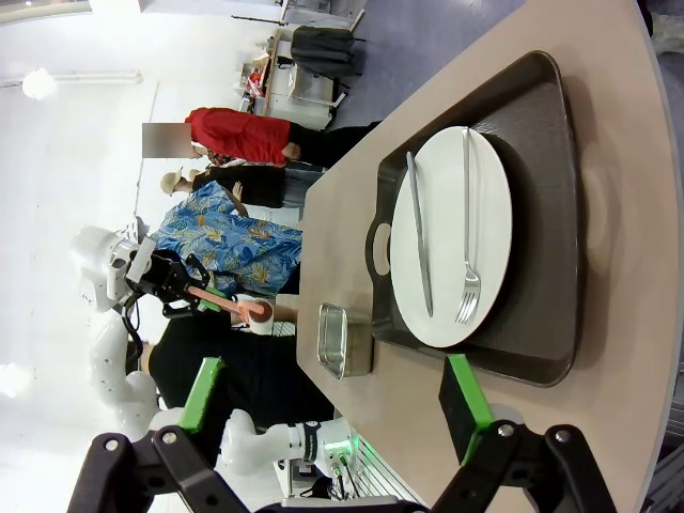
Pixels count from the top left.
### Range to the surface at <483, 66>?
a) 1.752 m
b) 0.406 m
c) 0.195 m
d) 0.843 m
b) 0.406 m

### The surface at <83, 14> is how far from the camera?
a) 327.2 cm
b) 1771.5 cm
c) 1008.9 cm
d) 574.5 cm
a) 327.2 cm

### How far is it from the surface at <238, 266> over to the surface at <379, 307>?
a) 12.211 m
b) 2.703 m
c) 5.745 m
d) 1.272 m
d) 1.272 m

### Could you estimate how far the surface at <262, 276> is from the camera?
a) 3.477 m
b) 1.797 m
b) 1.797 m

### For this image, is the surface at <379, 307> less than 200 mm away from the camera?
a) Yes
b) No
b) No

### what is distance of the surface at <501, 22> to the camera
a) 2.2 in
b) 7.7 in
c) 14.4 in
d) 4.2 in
c) 14.4 in

